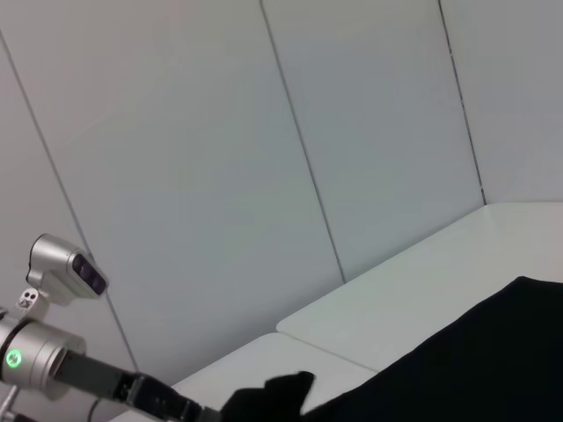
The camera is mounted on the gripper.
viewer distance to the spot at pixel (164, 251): 83.9 centimeters
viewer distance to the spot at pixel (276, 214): 92.3 centimeters
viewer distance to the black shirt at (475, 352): 62.9 centimeters
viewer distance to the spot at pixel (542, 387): 53.5 centimeters
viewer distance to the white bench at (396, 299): 84.7 centimeters
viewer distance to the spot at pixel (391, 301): 84.1 centimeters
